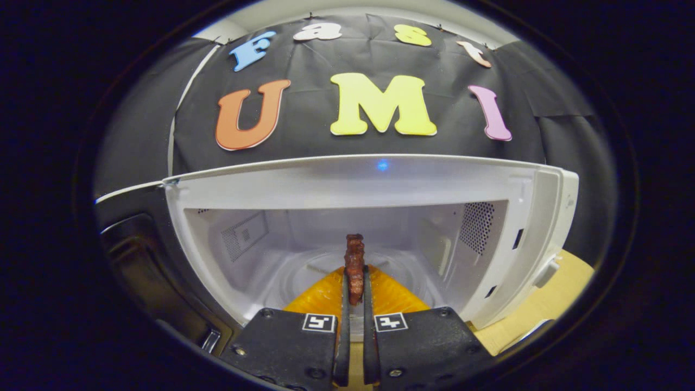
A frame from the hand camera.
Of point (493, 188) and point (326, 75), which lies nearer to the camera?

point (493, 188)

Of point (373, 311) and point (227, 103), which lies nearer to the camera?

point (373, 311)

Of point (367, 271) and point (285, 92), which lies nearer to the camera?

point (367, 271)

How far from the camera would you say point (253, 123) is in cm?

44.7

Tell me how far it is between point (285, 92) and point (367, 271). Use cm.

62.2

